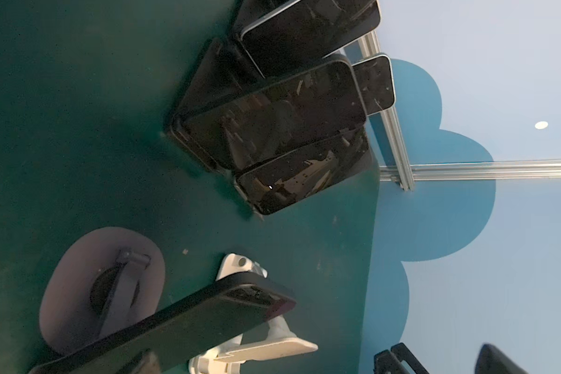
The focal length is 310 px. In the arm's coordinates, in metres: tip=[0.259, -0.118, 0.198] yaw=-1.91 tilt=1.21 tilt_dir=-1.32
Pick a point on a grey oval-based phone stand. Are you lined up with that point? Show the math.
Grey oval-based phone stand: at (70, 291)
Going straight down, the gripper lands at: (1, 292)
Gap right in the picture ≈ 0.034 m
Gap up in the picture ≈ -0.008 m
Picture right, in the arm's axes = (cos(yaw), sin(yaw)) = (cos(-1.91), sin(-1.91)) = (-0.333, -0.943)
Picture up, in the arm's axes = (-sin(yaw), cos(yaw)) = (0.943, -0.333)
Move = gap right × picture right + gap up × picture up = 0.034 × (-0.333, -0.943) + (-0.008) × (0.943, -0.333) = (-0.019, -0.029) m
Target = tip + move = (0.259, -0.118) + (-0.019, -0.029) = (0.240, -0.147) m
Length of the move = √((-0.019)² + (-0.029)²) = 0.035 m
Lined up (within 0.02 m)? 0.035 ≥ 0.02, so no
